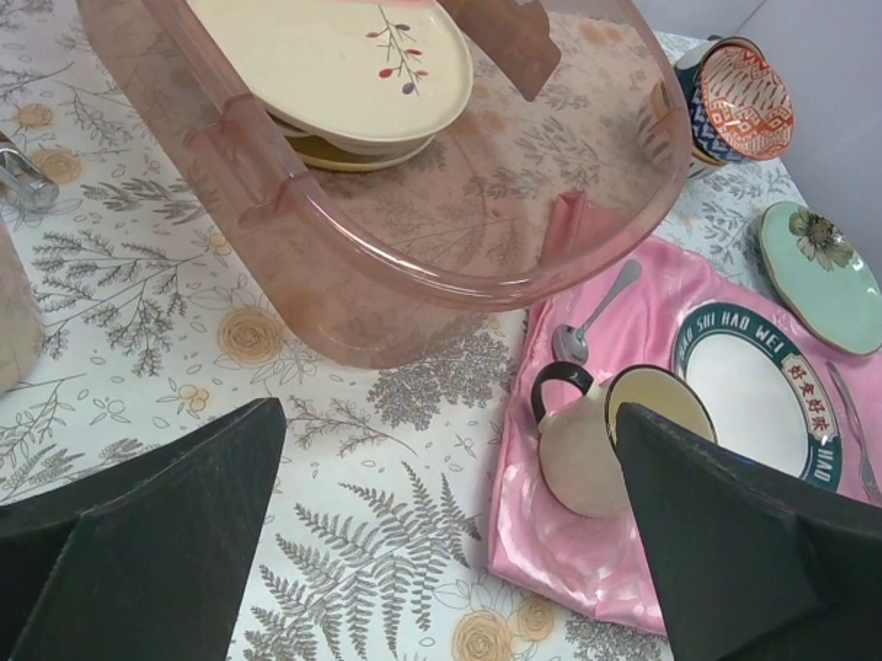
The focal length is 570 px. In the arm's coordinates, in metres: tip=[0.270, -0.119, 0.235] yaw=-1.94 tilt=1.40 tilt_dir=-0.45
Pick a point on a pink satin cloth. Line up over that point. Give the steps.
Pink satin cloth: at (586, 564)
Where the gripper would land: (290, 543)
Gap right in the image ≈ 0.189 m
Gap up in the image ≈ -0.002 m
Image right, in the arm's axes = (cos(yaw), sin(yaw)) = (cos(-1.94), sin(-1.94)) = (-0.361, -0.933)
Image up, in the arm's axes = (-sin(yaw), cos(yaw)) = (0.933, -0.361)
Move = gap right * image right + gap up * image up = 0.189 * (-0.361, -0.933) + (-0.002) * (0.933, -0.361) = (-0.070, -0.176) m
Target = tip + move = (0.270, -0.119) + (-0.070, -0.176) = (0.200, -0.295) m
Distance to move = sqrt((-0.070)^2 + (-0.176)^2) = 0.189 m
Already lined up (within 0.02 m)? 0.189 >= 0.02, so no
